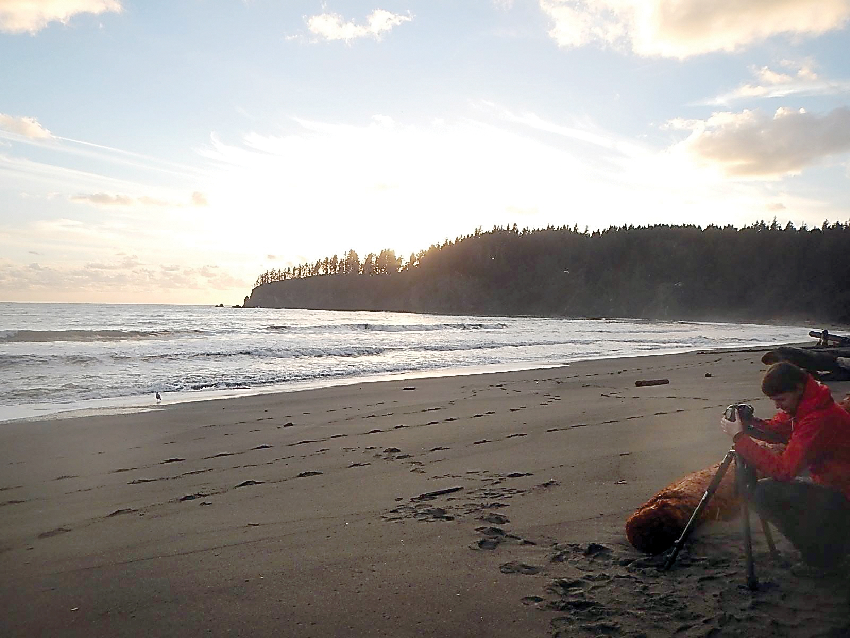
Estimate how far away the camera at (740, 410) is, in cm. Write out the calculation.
Endpoints: (723, 412), (753, 411)
True size ≈ 14.6 cm
Size in the image = sqrt((753 - 723)^2 + (412 - 411)^2) = 30 px
Focal length ≈ 580 px
Distance = focal length * true size / size in the image = 580 * 14.6 / 30 = 282.3 cm
